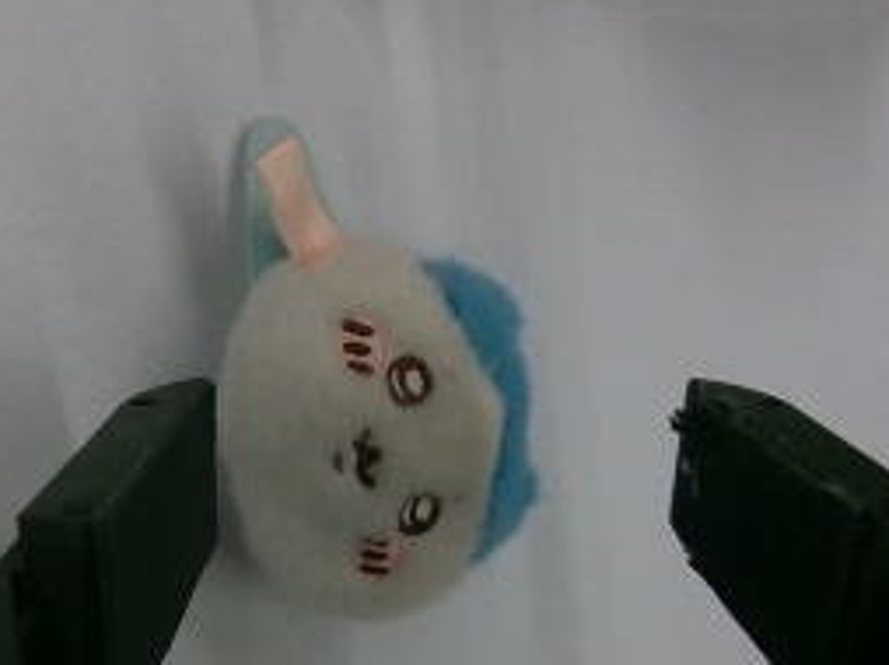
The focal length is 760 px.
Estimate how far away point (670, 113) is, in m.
0.183
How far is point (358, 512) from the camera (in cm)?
11.3
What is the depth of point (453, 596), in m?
0.167
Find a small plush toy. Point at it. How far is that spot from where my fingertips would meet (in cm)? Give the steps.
Where the fingertips would meet: at (443, 428), depth ~ 11.2 cm
Small plush toy: at (372, 411), depth ~ 11.2 cm
Forward = object depth - fingertip depth = 11.2 - 11.2 = 0.0 cm
Right of the fingertips ~ -1.0 cm
Down from the fingertips ~ -0.2 cm
Total distance = sqrt(forward**2 + right**2 + down**2) = sqrt(0.0**2 + (-1.0)**2 + (-0.2)**2) = 1.0 cm
